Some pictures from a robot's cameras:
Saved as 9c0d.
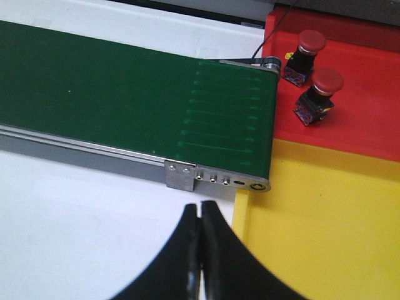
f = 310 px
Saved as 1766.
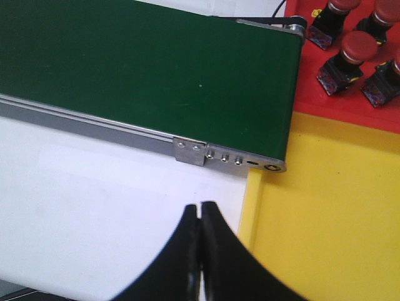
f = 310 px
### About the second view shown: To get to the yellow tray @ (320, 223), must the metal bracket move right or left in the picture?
right

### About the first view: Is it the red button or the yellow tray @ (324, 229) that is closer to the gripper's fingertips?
yellow tray

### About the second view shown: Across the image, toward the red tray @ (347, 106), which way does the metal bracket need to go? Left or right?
right

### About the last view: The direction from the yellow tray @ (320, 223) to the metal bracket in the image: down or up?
up

